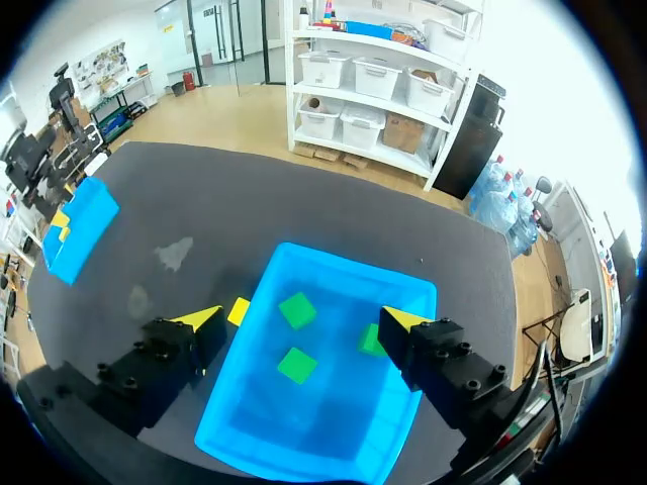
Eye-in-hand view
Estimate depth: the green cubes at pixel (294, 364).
Looks like 17.7 cm.
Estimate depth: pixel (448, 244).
Looks like 30.0 cm.
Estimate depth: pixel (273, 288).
Looks like 21.1 cm.
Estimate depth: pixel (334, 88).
Looks like 111.0 cm.
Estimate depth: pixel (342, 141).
Looks like 140.8 cm.
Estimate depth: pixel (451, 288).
Looks like 25.7 cm.
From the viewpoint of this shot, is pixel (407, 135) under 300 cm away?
Yes.
